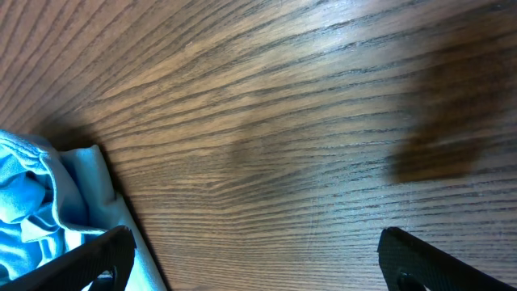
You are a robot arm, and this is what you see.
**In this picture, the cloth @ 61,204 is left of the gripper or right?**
Left.

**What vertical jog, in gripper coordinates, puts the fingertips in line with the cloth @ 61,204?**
1.5 inches down.

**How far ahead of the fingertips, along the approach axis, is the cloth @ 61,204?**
2.7 inches.

